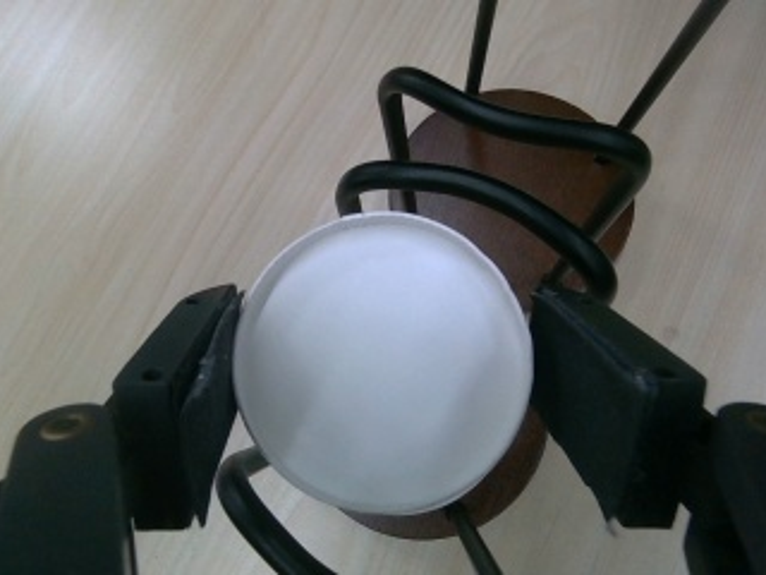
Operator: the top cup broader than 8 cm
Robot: no
